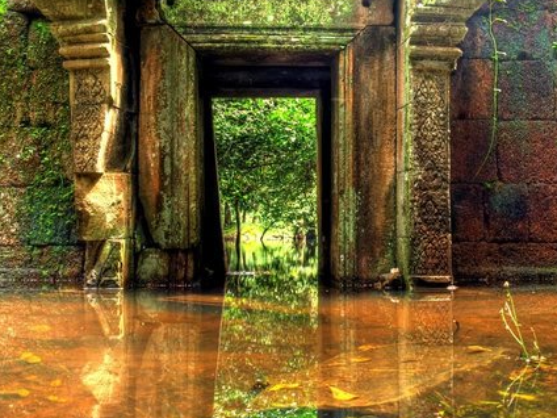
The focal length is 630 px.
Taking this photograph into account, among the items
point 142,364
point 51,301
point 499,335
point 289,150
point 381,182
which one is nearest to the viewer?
point 142,364

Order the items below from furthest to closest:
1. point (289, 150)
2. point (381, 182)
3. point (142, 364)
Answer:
point (289, 150) → point (381, 182) → point (142, 364)

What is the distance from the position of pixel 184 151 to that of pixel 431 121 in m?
2.10

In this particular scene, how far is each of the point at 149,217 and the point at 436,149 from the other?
2476mm

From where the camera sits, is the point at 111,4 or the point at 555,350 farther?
the point at 111,4

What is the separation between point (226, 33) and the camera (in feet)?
17.6

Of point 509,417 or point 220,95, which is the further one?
point 220,95

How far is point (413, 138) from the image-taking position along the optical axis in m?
4.93

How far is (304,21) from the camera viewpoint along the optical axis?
534 cm

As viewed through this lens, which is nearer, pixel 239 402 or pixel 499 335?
pixel 239 402

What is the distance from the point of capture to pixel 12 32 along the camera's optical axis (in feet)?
18.1

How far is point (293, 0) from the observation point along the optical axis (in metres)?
5.34

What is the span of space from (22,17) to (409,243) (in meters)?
3.87

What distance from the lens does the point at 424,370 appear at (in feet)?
7.63

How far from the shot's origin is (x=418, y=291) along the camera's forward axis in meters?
4.86

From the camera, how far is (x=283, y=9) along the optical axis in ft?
17.5

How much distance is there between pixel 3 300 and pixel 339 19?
11.3ft

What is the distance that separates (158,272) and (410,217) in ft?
7.03

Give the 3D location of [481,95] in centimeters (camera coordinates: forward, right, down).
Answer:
(557, 183, -102)

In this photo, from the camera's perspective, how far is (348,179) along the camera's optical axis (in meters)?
5.37

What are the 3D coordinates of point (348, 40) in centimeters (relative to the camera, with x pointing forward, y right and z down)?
(538, 61, -147)

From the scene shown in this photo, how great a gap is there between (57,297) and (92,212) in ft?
2.47

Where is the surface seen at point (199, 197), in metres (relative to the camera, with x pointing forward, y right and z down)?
(5.65, -0.71, -0.10)
